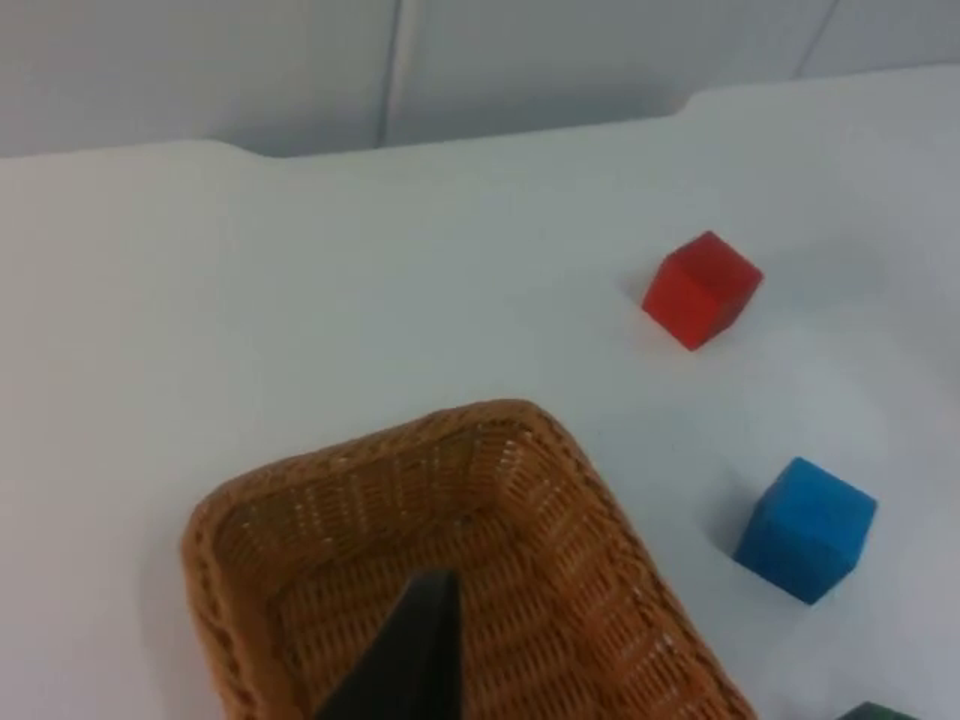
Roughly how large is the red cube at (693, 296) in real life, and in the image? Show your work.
True size: about 6.8 cm
Opposite edges: (666, 329), (733, 248)
Size in pixels = sqrt((733 - 666)^2 + (329 - 248)^2) = 105 px
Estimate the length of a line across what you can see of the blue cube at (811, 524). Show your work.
True size: about 6.7 cm
Opposite edges: (777, 584), (838, 479)
Size in pixels = sqrt((838 - 777)^2 + (584 - 479)^2) = 121 px
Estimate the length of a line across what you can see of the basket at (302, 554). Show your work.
True size: about 20.9 cm
Opposite edges: (183, 560), (650, 560)
Size in pixels = 650 - 183 = 467 px
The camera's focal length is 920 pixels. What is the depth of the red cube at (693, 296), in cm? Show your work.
Distance = focal length * true size / size in pixels = 920 * 6.8 / 105 = 59.6 cm
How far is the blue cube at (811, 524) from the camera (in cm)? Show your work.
Distance = focal length * true size / size in pixels = 920 * 6.7 / 121 = 50.9 cm
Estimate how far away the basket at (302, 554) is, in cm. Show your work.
Distance = focal length * true size / size in pixels = 920 * 20.9 / 467 = 41.2 cm
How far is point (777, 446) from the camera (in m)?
0.577
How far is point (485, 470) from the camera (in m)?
0.484
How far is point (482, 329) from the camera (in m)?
0.587
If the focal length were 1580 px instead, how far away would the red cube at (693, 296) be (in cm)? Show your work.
Distance = focal length * true size / size in pixels = 1580 * 6.8 / 105 = 102.3 cm
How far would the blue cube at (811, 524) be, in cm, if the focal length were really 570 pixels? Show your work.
Distance = focal length * true size / size in pixels = 570 * 6.7 / 121 = 31.6 cm
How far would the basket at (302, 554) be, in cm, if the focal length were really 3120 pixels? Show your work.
Distance = focal length * true size / size in pixels = 3120 * 20.9 / 467 = 139.6 cm
